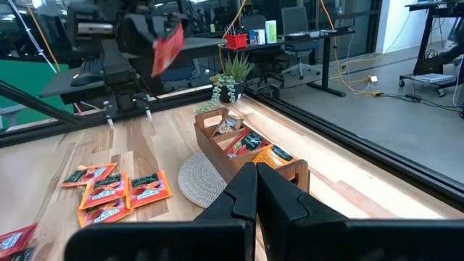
Only counting the approach direction, the wooden tray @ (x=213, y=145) is forward of the fingertip plane by 25.4 centimetres.
Only counting the approach direction, the red sachet @ (x=13, y=240) is forward of the fingertip plane by 13.9 centimetres.
Seen from the wrist camera, the red sachet @ (x=13, y=240) is offset from the fingertips by 30.5 centimetres to the left.
Centering the tool tip on the wooden tray calls for a sideways translation of 4.9 centimetres to the left.
